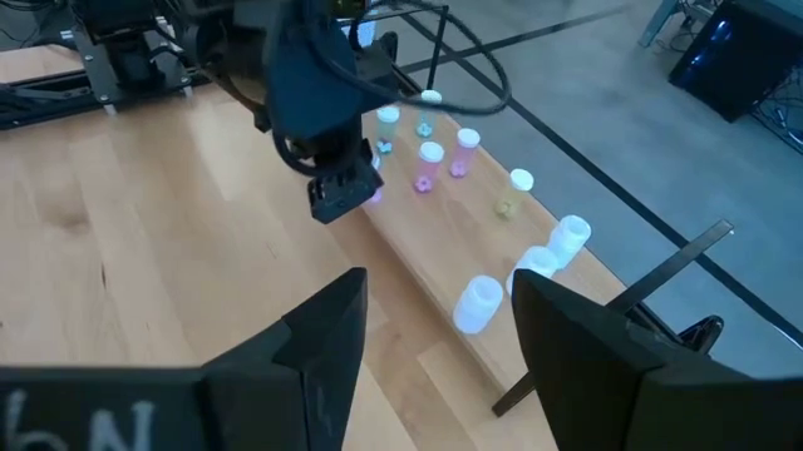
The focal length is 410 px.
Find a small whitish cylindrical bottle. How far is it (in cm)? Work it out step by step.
Pixel: (481, 300)
Edge pixels: (462, 295), (493, 315)
Apparent span = √((493 - 462)² + (315 - 295)²) = 37 px
Real span ≈ 3.2 cm
Distance from the camera = focal length × real span / apparent span = 410 × 3.2 / 37 = 35.5 cm
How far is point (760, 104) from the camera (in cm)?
240.9
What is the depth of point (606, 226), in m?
1.718
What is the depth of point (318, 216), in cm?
32.4
